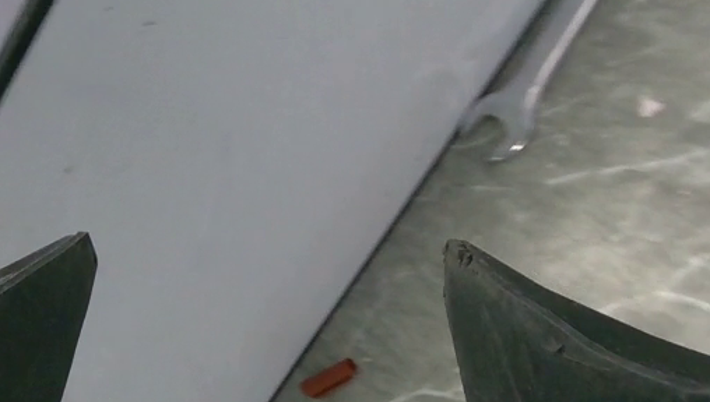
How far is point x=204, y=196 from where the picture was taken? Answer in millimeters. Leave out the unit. 264
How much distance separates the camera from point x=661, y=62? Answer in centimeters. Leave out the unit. 36.2
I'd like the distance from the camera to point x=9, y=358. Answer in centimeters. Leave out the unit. 10.0
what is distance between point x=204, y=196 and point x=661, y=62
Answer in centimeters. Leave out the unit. 27.1
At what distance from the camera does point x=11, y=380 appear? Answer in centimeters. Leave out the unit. 10.1
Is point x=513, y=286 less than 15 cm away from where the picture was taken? Yes.
